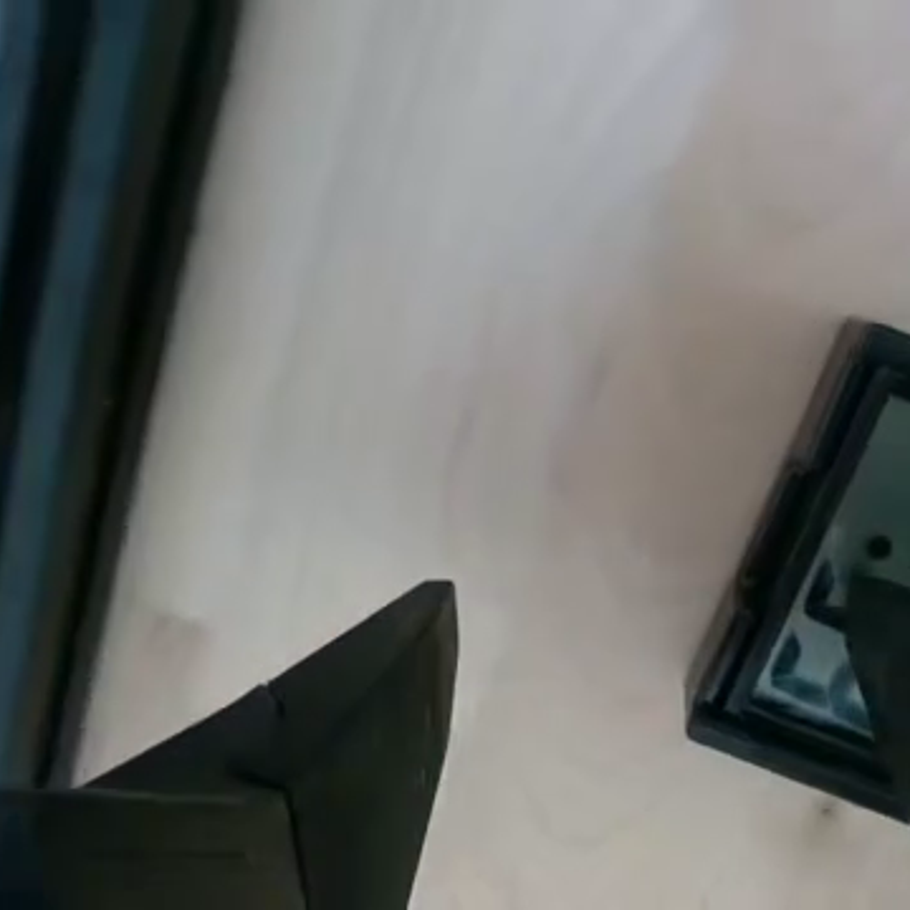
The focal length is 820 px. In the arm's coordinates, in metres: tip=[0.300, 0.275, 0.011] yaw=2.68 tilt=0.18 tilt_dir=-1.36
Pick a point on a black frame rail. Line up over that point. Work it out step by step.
Black frame rail: pixel (115, 302)
Going straight down, the gripper lands at: (653, 577)
Gap right in the picture ≈ -0.071 m
Gap up in the picture ≈ 0.040 m
Picture right, in the arm's axes = (cos(yaw), sin(yaw)) = (cos(2.68), sin(2.68)) = (-0.895, 0.445)
Picture up, in the arm's axes = (-sin(yaw), cos(yaw)) = (-0.445, -0.895)
Move = gap right × picture right + gap up × picture up = -0.071 × (-0.895, 0.445) + 0.040 × (-0.445, -0.895) = (0.046, -0.067) m
New position = tip + move = (0.300, 0.275) + (0.046, -0.067) = (0.346, 0.208) m
Distance to move = √(0.046² + (-0.067)²) = 0.081 m
Lined up before moving (within 0.02 m)? 0.081 ≥ 0.02, so no
